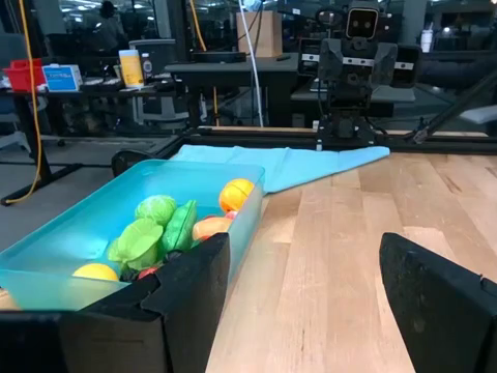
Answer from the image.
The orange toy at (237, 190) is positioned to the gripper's left.
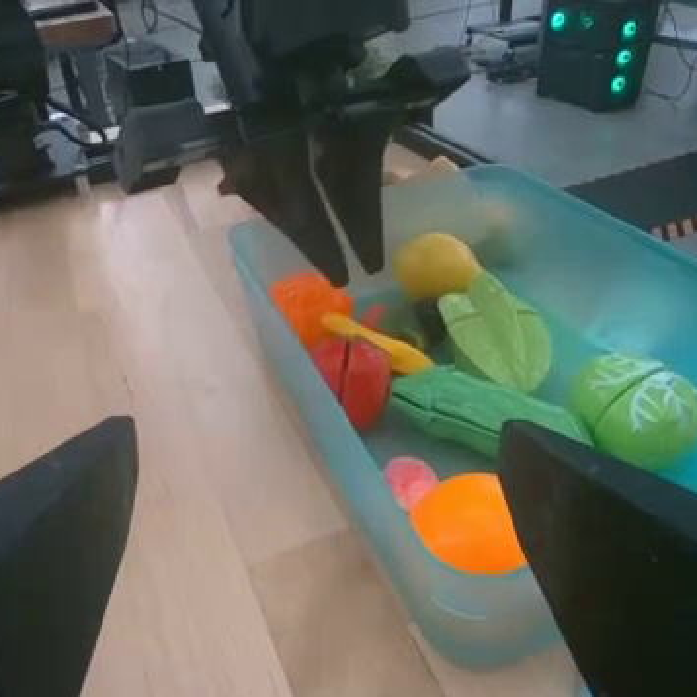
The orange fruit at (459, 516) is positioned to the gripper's right.
